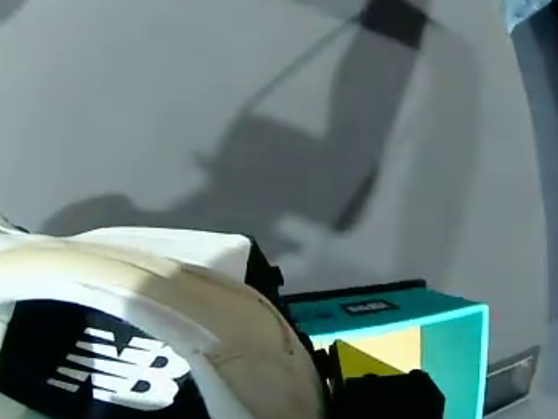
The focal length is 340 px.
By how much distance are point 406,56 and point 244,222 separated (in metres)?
0.343

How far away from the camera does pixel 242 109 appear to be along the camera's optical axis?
42.0cm

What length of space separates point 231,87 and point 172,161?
12.1cm

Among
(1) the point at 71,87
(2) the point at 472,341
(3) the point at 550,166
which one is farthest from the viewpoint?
(3) the point at 550,166

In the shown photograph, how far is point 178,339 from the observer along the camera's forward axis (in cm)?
7.4

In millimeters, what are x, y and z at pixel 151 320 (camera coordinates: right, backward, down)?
(-32, -75, 26)

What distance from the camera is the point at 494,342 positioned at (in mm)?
438

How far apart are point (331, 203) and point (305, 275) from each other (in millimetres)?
96

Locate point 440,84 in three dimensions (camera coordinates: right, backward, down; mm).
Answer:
(243, -458, -197)

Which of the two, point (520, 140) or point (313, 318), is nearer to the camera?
point (313, 318)

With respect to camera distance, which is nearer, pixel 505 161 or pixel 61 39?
pixel 61 39

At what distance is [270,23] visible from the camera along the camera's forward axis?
433mm

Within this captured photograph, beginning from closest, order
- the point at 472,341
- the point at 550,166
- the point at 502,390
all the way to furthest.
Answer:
the point at 472,341
the point at 502,390
the point at 550,166

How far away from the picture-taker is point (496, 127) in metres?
0.466

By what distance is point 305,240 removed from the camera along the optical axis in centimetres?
41.6

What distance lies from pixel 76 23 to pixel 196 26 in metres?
0.206

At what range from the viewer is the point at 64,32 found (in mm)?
397

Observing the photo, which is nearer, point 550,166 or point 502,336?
point 502,336

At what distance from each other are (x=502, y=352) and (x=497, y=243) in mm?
191

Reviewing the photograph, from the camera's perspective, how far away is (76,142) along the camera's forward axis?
1.284 feet

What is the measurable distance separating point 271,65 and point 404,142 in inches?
8.33

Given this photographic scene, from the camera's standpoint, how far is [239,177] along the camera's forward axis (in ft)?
1.356

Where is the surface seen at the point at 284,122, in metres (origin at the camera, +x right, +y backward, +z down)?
(0.006, -0.425, -0.110)
